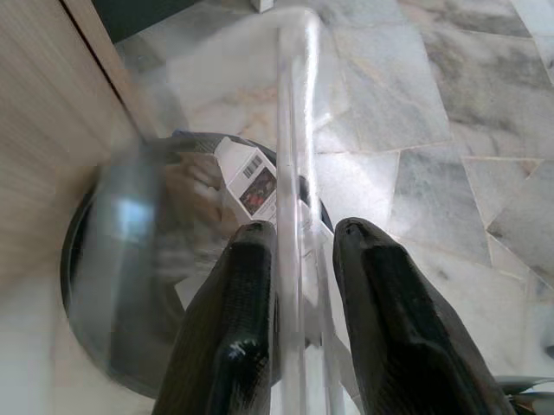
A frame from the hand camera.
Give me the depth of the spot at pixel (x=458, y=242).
26.1 inches
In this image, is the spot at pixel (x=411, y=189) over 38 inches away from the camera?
no
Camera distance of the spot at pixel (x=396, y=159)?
27.7 inches
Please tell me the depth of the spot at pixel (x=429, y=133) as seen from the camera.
28.7 inches
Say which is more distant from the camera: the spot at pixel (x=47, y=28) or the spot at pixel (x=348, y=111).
the spot at pixel (x=348, y=111)
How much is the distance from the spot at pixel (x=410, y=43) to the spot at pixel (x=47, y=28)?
30.3 inches
